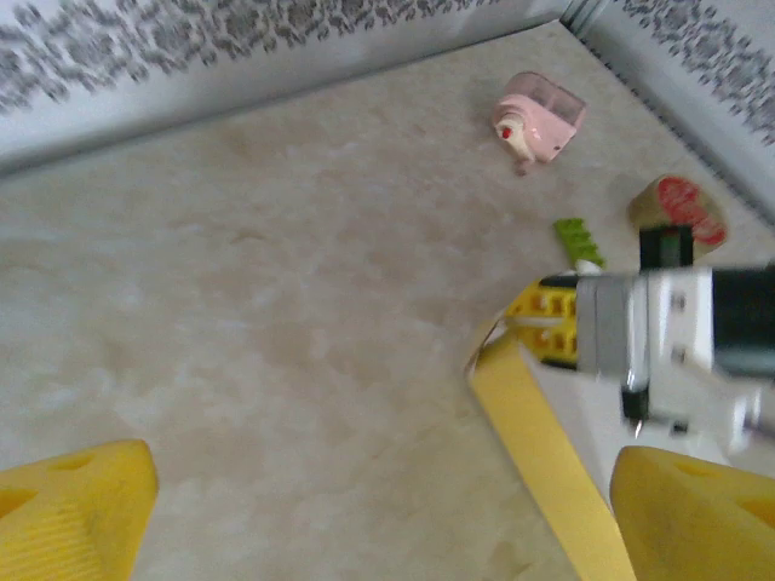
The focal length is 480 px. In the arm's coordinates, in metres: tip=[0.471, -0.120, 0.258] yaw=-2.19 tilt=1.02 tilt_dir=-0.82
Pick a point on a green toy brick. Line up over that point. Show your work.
Green toy brick: at (572, 230)
Spot straight below the gripper: (261, 537)
Gap right in the picture ≈ 0.273 m
Gap up in the picture ≈ 0.285 m
Picture right, in the arm's axes = (cos(yaw), sin(yaw)) = (cos(-2.19), sin(-2.19)) = (-0.580, -0.814)
Picture up, in the arm's axes = (-sin(yaw), cos(yaw)) = (0.814, -0.580)
Move = gap right × picture right + gap up × picture up = 0.273 × (-0.580, -0.814) + 0.285 × (0.814, -0.580) = (0.074, -0.388) m
New position = tip + move = (0.471, -0.120) + (0.074, -0.388) = (0.545, -0.508) m
Length of the move = √(0.074² + (-0.388)²) = 0.395 m
Lined up already (within 0.02 m)? 0.395 ≥ 0.02, so no
